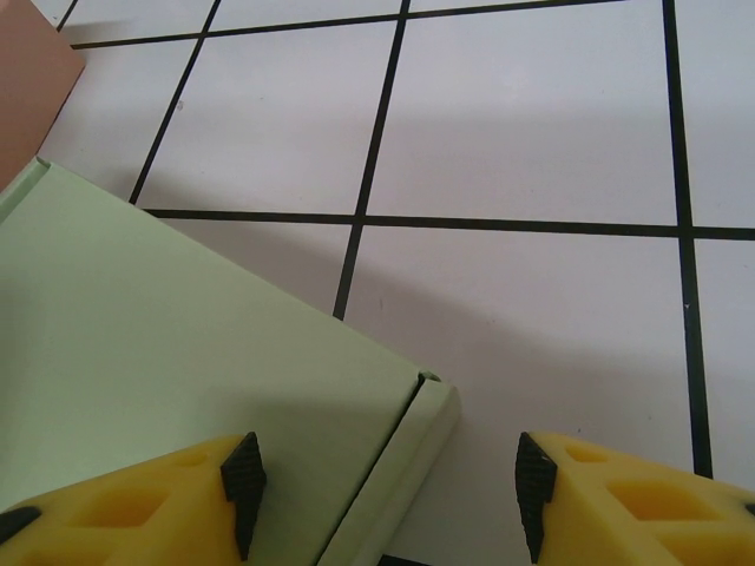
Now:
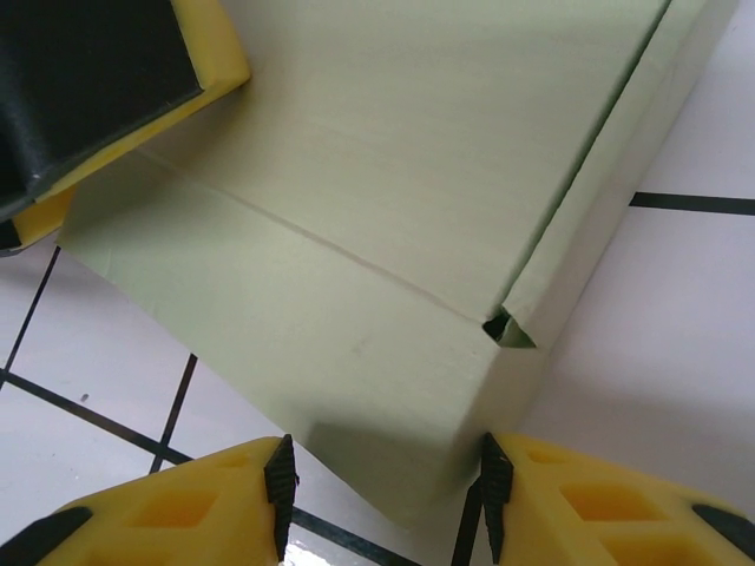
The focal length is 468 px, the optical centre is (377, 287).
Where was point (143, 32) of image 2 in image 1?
out of view
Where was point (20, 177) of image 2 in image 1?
moved
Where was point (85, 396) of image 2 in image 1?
out of view
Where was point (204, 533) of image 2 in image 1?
on the gripper
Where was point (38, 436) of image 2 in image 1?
out of view
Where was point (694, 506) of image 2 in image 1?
on the gripper
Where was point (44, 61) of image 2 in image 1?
out of view
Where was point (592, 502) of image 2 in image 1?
on the gripper
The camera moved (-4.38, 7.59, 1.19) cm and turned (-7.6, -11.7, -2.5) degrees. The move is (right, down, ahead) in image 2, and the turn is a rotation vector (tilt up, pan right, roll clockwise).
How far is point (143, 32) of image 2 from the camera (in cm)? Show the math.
Same point in image 1: out of view, so can't triangulate
Depth ≈ 8.6 cm
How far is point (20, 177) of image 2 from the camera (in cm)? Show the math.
Same point in image 1: it moved, so can't triangulate
Depth ≈ 7.6 cm
